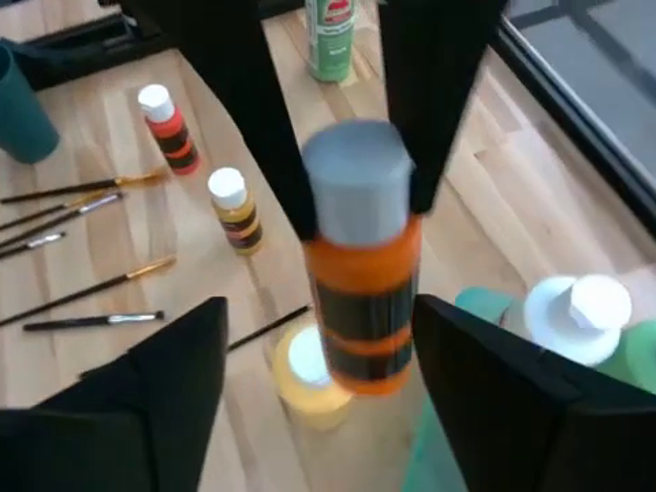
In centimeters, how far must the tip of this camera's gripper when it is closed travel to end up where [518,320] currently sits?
18.6

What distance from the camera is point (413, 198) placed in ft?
0.38

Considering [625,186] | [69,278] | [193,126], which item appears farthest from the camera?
[193,126]

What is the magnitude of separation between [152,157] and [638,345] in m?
0.44

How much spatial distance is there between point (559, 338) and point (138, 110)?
474 mm

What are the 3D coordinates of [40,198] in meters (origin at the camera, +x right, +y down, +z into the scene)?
(-0.306, -0.050, 0.446)

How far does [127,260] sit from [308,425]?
0.23 m

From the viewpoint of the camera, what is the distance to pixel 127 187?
0.45m

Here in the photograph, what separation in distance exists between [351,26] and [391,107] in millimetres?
389

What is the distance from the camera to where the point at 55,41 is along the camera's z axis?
52.2cm

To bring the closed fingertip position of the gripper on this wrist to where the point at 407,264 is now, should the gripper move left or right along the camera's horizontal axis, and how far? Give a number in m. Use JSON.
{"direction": "right", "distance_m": 0.021}

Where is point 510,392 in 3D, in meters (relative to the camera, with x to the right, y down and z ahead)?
(0.029, 0.023, 0.073)

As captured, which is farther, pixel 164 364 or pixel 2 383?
pixel 2 383

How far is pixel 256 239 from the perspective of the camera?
1.326 feet

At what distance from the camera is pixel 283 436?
34.9 cm

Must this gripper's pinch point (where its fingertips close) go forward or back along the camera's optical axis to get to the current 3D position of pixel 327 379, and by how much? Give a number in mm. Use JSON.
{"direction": "forward", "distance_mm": 107}

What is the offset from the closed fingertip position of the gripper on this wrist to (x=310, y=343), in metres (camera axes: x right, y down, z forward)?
(-0.010, 0.029, 0.107)

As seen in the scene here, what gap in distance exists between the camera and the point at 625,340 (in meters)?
0.25

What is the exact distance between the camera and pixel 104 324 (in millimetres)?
386

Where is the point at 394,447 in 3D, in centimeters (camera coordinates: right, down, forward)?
(5.0, 15.5, 34.7)

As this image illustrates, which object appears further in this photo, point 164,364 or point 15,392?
point 15,392

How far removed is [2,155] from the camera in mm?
473

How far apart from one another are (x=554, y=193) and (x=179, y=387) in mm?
454

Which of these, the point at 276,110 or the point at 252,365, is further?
the point at 252,365

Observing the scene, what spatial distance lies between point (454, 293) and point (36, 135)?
45.0cm

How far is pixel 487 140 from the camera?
476 millimetres

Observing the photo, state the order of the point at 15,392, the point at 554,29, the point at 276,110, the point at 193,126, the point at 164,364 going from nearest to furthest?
the point at 164,364
the point at 276,110
the point at 15,392
the point at 193,126
the point at 554,29
